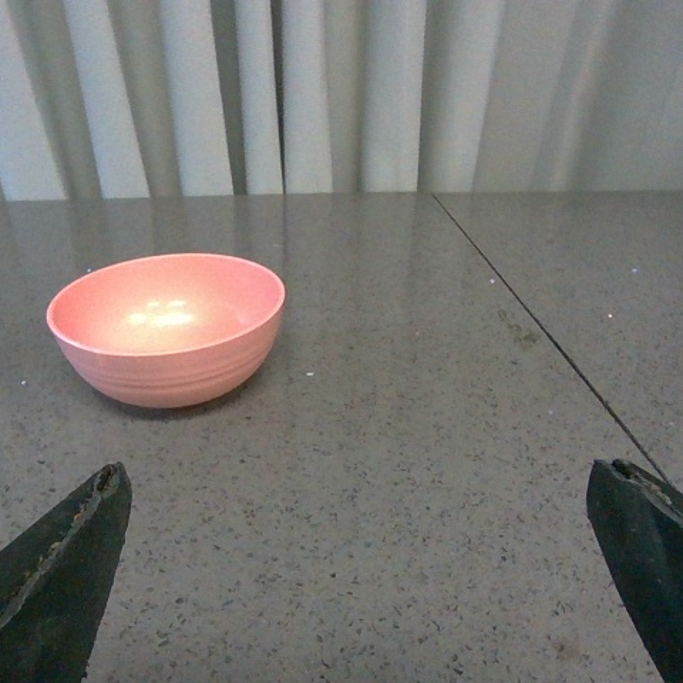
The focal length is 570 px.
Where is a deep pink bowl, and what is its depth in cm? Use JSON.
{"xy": [170, 332], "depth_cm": 39.2}
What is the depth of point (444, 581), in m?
0.225
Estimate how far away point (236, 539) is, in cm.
24.4
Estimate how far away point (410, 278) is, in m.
0.488
